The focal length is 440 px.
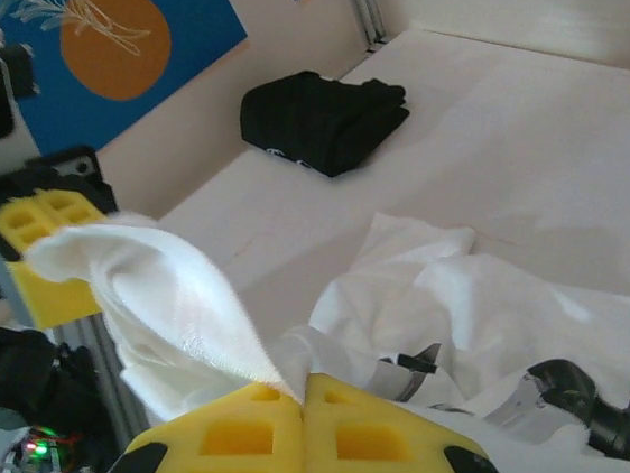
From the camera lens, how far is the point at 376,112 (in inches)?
23.95

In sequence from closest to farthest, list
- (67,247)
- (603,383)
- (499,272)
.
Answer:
(67,247), (603,383), (499,272)

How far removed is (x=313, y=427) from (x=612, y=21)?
644 mm

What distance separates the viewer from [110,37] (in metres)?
0.634

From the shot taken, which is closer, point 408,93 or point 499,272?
point 499,272

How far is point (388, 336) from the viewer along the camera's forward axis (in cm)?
43.6

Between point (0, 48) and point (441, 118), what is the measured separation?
54.6 centimetres

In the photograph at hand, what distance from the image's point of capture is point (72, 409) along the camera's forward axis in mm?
483

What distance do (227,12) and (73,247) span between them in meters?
0.680

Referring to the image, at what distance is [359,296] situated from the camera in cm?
44.5

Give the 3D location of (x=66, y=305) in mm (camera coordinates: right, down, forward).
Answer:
(-102, 28, 175)

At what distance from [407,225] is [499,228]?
0.099 meters

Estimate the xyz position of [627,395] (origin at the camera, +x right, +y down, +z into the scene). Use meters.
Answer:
(0.233, 0.119, 0.334)

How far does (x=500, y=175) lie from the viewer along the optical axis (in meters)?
0.515

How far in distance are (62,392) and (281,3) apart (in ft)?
2.238

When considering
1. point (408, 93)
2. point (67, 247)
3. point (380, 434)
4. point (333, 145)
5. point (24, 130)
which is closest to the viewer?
point (380, 434)

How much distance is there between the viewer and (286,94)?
0.722m

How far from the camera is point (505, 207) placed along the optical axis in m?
0.485

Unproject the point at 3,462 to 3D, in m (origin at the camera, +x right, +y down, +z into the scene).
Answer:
(-0.379, 0.275, 0.518)

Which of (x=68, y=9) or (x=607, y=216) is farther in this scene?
(x=68, y=9)

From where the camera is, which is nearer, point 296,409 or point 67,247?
point 296,409

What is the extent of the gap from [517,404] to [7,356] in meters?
0.468

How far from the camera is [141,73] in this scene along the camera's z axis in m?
0.680
